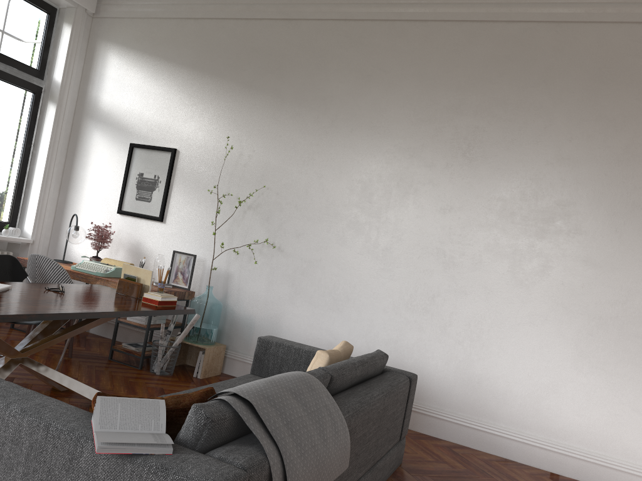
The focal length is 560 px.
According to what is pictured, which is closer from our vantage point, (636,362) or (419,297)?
(636,362)

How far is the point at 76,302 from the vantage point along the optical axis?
3.62 metres

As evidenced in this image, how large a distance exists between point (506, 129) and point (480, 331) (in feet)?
5.71

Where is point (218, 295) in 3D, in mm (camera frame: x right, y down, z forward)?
(-1057, 447, 5730)

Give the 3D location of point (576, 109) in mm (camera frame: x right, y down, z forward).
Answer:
(2100, -1174, 4569)

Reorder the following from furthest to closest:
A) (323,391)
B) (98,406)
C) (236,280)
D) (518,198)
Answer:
(236,280) > (518,198) > (323,391) > (98,406)

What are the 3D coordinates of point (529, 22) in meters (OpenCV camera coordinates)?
(1.79, -1.97, 4.76)

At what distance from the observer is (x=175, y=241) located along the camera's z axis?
598cm

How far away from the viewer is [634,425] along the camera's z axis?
424 cm

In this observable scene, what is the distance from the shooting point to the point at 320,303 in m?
5.29

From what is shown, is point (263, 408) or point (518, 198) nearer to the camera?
point (263, 408)

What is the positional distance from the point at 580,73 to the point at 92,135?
5216 millimetres

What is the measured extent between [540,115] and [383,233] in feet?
5.47

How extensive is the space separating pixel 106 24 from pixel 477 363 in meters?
5.65

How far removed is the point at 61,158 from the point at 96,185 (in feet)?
2.03

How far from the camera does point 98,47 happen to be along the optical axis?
21.7 feet

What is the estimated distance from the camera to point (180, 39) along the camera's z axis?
6167mm

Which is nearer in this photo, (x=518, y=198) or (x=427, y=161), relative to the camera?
(x=518, y=198)

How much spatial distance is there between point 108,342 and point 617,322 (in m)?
4.89

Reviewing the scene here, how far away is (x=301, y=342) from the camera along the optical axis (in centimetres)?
534

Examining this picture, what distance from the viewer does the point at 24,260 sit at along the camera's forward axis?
5718mm

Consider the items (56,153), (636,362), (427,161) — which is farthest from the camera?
(56,153)

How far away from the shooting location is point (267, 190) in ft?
18.4
